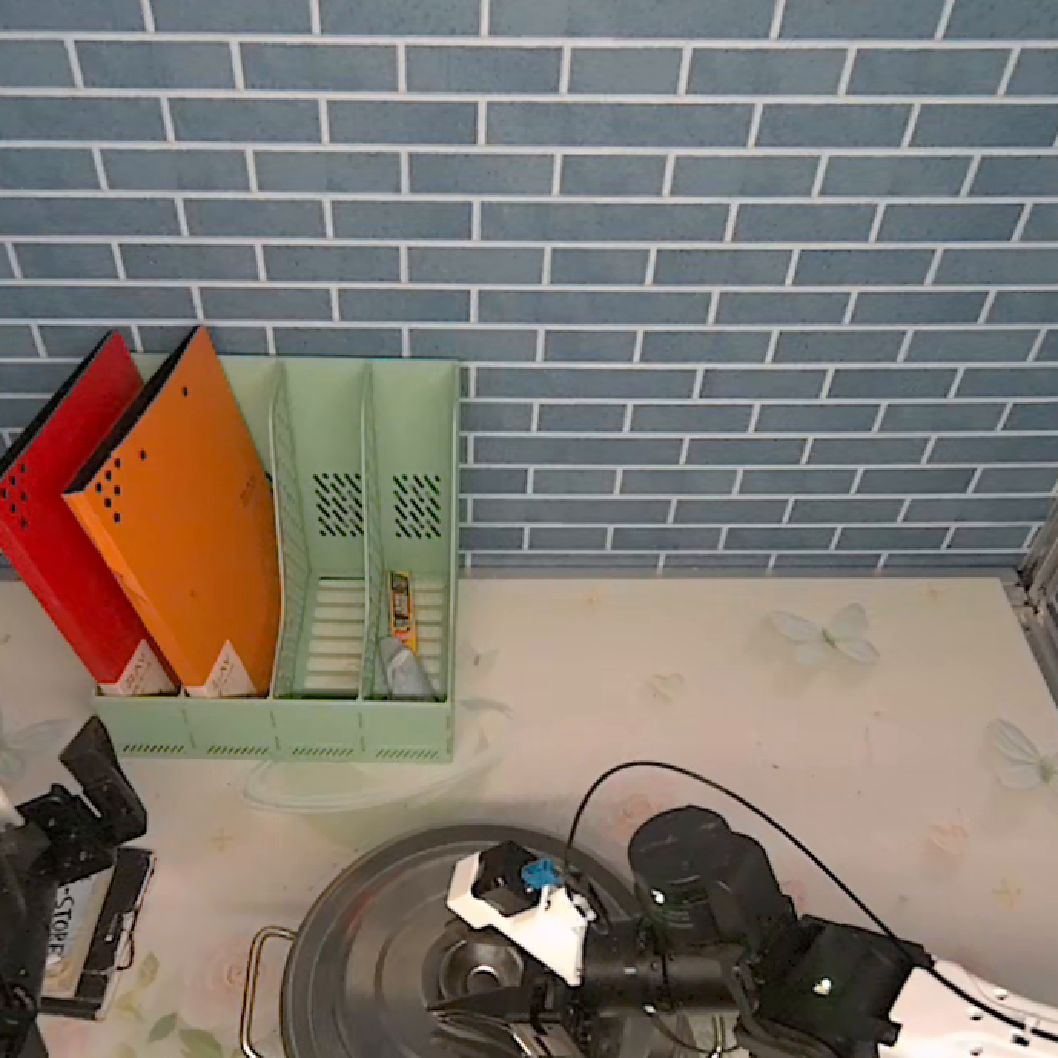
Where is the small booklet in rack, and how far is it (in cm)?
(407, 676), 111.9 cm
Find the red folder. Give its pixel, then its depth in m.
(25, 507), 0.887 m
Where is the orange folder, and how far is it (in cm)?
(172, 509), 91.7 cm
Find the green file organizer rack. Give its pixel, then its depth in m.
(367, 608), 1.163 m
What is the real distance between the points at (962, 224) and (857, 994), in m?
0.706
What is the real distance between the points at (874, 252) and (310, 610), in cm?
63.3
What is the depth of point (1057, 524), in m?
1.205
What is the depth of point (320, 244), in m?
0.973
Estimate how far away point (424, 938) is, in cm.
75.0
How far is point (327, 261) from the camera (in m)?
0.982
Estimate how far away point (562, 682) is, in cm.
113.6
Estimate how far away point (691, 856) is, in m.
0.591
